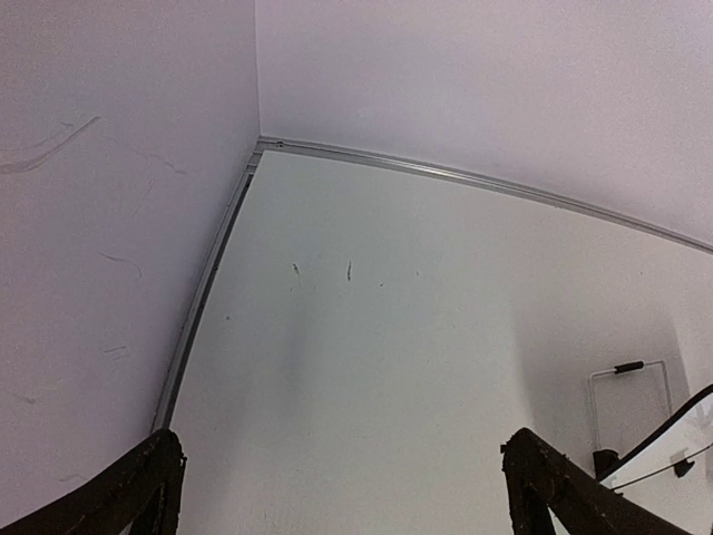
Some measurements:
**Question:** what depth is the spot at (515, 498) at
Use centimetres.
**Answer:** Approximately 8.3 centimetres.

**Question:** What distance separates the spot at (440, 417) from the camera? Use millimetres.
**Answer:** Around 362 millimetres.

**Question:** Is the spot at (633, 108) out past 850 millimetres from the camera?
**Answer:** No

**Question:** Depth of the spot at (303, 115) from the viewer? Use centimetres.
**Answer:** The camera is 54.8 centimetres from the spot at (303, 115).

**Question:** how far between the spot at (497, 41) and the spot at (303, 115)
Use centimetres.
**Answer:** Looks like 30.2 centimetres.

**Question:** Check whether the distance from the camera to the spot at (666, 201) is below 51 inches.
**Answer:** Yes

